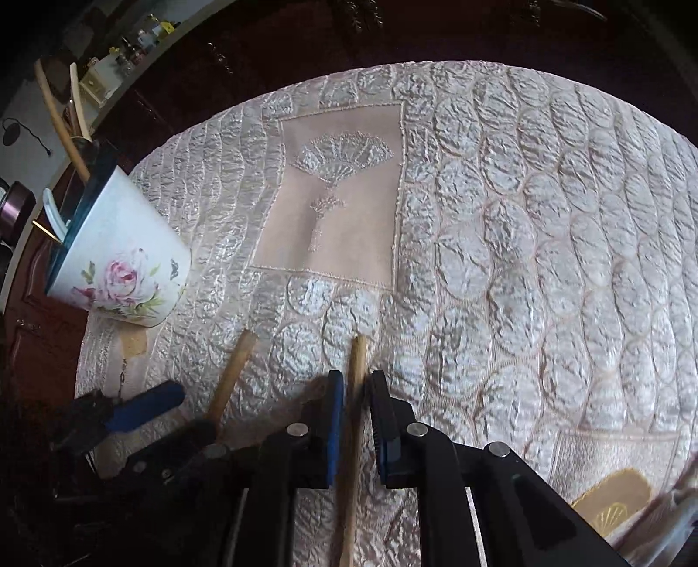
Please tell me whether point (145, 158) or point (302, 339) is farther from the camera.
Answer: point (145, 158)
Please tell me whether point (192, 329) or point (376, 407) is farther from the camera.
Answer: point (192, 329)
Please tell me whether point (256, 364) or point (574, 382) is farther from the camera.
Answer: point (256, 364)
